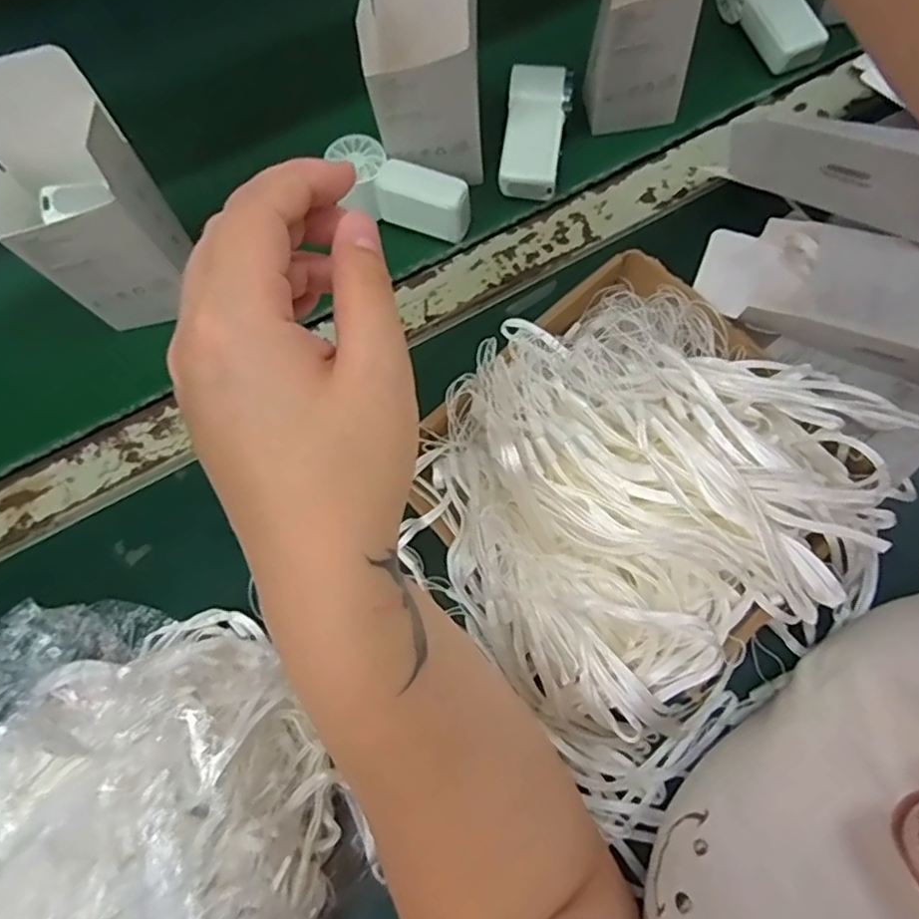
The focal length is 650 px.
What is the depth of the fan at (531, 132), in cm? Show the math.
Opposite edges: (543, 65), (526, 199)
Physical size: about 9.3 cm
Apparent size = sqrt((543 - 526)^2 + (199 - 65)^2) = 135 px
Depth = focal length * physical size / apparent size = 650 * 9.3 / 135 = 44.8 cm
